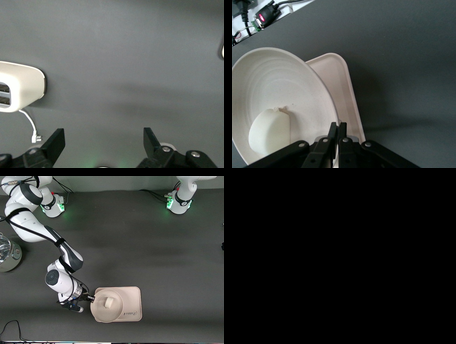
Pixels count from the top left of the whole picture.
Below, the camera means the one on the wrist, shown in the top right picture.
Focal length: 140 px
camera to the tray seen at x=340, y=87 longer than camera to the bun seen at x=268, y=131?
yes
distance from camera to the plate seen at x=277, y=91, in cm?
approximately 20.6 cm
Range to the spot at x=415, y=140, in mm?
approximately 209 mm
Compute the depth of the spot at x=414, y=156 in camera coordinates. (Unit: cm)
approximately 21.0 cm
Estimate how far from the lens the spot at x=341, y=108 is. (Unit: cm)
approximately 25.0 cm
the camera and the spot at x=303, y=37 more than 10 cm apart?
yes
